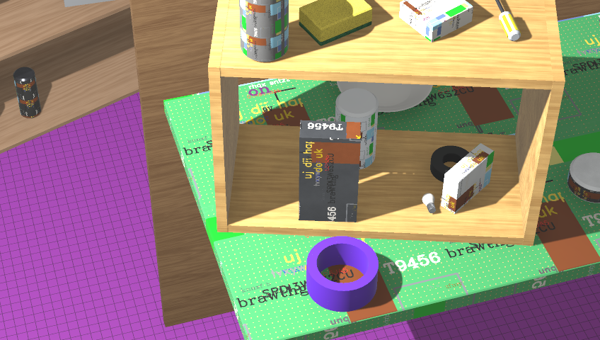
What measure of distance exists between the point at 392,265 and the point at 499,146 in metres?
0.304

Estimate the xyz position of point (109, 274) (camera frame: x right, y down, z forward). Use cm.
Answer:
(-43.8, 24.0, 310.9)

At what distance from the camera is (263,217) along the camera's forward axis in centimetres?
207.7

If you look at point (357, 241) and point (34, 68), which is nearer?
point (357, 241)

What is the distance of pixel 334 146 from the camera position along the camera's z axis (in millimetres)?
1956

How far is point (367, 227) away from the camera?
2.064 m

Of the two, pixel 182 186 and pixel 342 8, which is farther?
pixel 182 186

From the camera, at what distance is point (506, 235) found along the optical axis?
6.738 feet

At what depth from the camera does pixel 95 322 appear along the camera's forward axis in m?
3.011

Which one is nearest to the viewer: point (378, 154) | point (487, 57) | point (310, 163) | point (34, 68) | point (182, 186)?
point (487, 57)

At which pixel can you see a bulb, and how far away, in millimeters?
[429,202], 2079 millimeters

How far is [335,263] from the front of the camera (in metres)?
2.028

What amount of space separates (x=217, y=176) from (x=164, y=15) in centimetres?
50.7

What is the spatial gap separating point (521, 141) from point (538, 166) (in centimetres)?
19.4

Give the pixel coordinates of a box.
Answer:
[329, 171]

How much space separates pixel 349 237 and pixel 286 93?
383 mm

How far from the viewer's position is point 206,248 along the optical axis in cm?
286.1

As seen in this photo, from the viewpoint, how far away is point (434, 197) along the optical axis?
208.8 cm

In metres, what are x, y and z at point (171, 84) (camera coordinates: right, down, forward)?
(-0.238, -0.158, 2.510)
